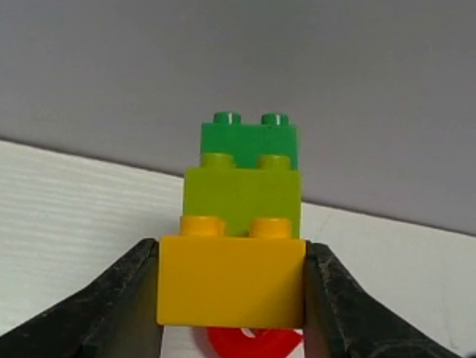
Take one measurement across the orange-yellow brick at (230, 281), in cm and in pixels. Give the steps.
Real size ≈ 1.9 cm
Edges: (230, 325), (232, 237)
Size in pixels = √((232 − 230)² + (325 − 237)²) = 88 px
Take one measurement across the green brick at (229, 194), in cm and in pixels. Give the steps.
Real size ≈ 2.8 cm
Edges: (185, 194), (300, 194)
Size in pixels = 300 − 185 = 115 px
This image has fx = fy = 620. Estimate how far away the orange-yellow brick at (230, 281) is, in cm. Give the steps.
Depth = focal length × real size / size in pixels = 620 × 1.9 / 88 = 13.4 cm
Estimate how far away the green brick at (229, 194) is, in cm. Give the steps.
Depth = focal length × real size / size in pixels = 620 × 2.8 / 115 = 15.1 cm
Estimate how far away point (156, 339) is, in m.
0.131
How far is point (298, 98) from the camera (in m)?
0.257
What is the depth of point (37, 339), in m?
0.085
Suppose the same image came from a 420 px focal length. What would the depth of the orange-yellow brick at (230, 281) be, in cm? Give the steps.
Depth = focal length × real size / size in pixels = 420 × 1.9 / 88 = 9.1 cm
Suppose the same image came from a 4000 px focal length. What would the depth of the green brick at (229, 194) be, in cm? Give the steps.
Depth = focal length × real size / size in pixels = 4000 × 2.8 / 115 = 97.4 cm
